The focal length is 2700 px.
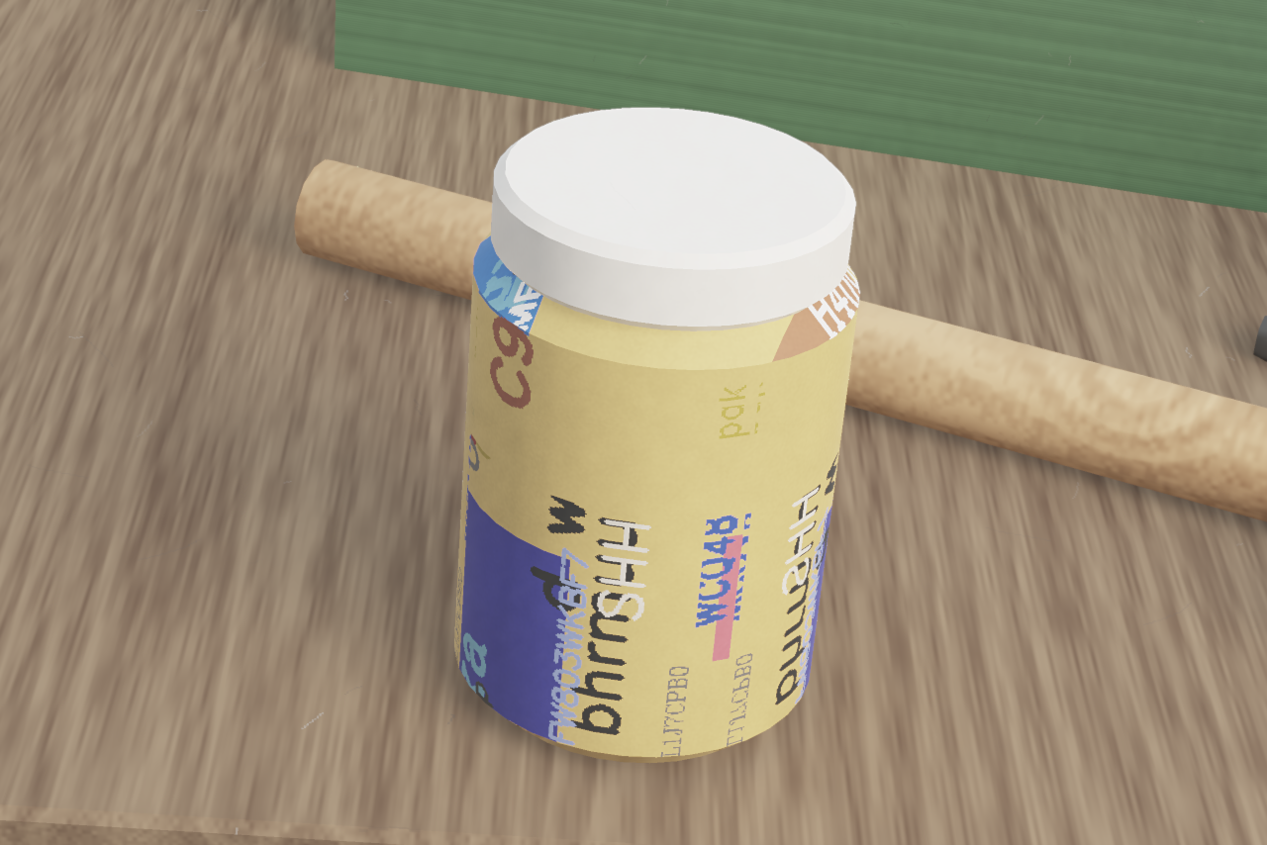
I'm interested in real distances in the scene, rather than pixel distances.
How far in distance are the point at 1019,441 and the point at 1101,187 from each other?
16.8 centimetres

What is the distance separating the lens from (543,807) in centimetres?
50.2

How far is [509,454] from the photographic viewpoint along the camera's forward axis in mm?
489

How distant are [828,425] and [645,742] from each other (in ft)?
0.228

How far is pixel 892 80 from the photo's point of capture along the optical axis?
76.1 cm

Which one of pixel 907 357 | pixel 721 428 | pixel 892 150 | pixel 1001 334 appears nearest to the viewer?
pixel 721 428

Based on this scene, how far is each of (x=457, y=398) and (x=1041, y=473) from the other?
137 mm

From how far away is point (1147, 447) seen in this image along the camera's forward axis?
60.4 cm

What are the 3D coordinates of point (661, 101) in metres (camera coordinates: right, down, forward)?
(0.008, -0.093, 0.779)

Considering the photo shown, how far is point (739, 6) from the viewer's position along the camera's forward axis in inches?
29.93

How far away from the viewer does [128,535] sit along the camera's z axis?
0.571 meters

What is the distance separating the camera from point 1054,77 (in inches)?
29.57

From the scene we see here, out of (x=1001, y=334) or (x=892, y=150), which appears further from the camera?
(x=892, y=150)

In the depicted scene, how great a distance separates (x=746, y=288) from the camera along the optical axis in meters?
0.464

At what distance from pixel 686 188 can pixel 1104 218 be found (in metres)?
0.289

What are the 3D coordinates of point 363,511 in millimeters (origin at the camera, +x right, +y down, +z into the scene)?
(-59, 19, 587)

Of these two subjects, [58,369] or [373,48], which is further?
[373,48]

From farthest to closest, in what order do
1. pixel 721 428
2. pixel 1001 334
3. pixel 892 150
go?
pixel 892 150 → pixel 1001 334 → pixel 721 428

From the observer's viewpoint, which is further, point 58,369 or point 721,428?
point 58,369

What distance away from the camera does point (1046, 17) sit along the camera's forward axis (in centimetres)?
74.3

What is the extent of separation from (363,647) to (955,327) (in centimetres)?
16.9

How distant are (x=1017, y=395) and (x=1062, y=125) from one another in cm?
16.7

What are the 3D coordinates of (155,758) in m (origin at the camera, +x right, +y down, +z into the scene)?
(-0.090, 0.063, 0.506)
